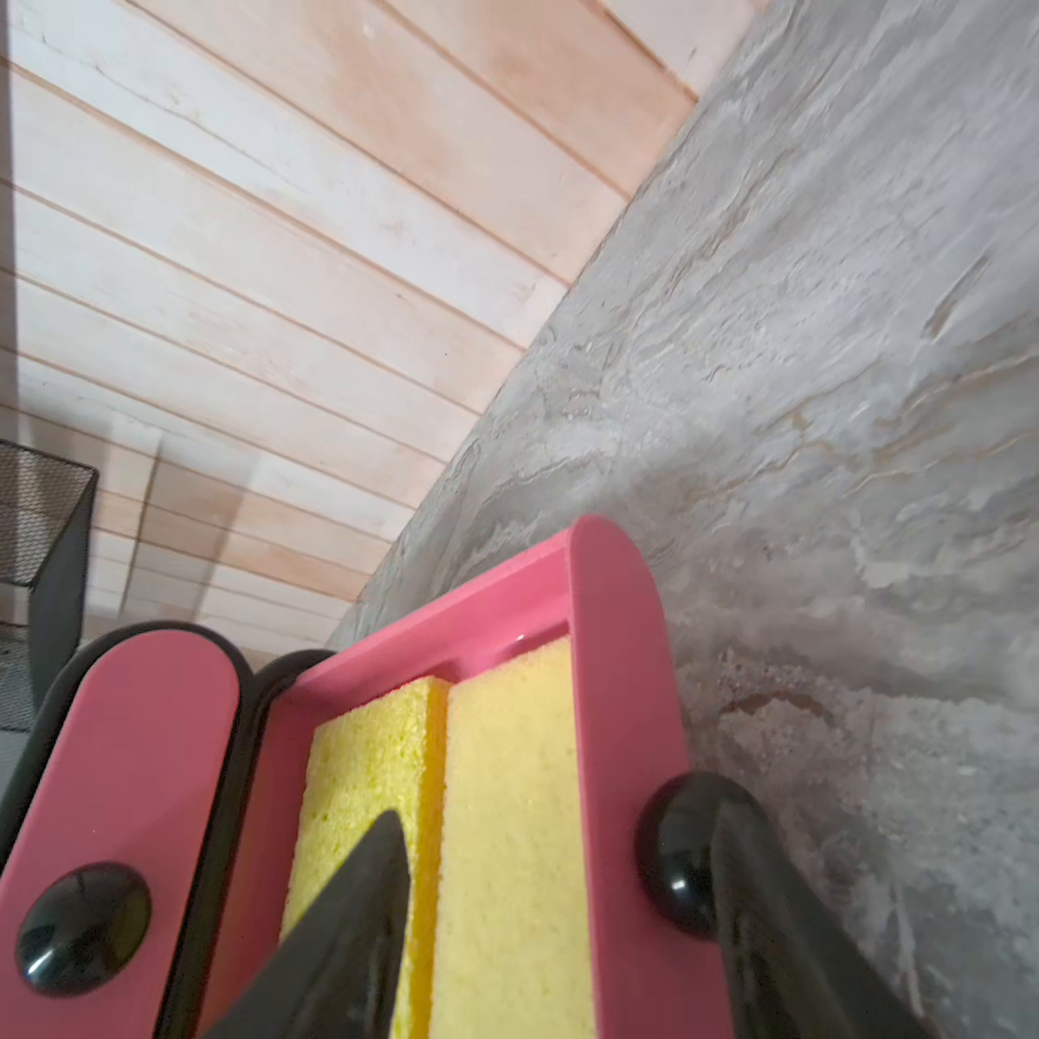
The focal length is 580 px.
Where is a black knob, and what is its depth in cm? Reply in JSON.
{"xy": [90, 914], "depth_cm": 16.9}
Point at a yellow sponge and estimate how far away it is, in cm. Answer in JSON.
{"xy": [378, 751], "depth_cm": 20.8}
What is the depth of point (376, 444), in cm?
56.7
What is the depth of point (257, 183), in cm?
38.7
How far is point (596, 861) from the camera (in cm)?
11.0
